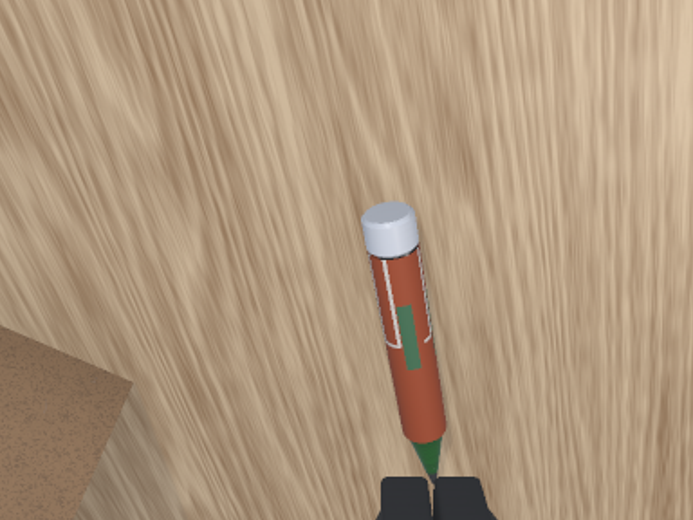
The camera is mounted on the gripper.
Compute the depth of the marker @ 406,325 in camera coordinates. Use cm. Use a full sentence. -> The marker @ 406,325 is at a depth of 19.5 centimetres.
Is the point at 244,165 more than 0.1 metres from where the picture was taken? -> Yes
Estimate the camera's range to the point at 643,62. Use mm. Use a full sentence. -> In camera coordinates, the point at 643,62 has a depth of 171 millimetres.
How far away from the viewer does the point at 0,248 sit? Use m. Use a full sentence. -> Seen from the camera, the point at 0,248 lies at a depth of 0.204 metres.
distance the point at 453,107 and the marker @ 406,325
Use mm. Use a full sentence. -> The distance separating the point at 453,107 and the marker @ 406,325 is roughly 58 millimetres.
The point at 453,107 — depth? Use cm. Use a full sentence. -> The point at 453,107 has a depth from the camera of 17.9 centimetres.
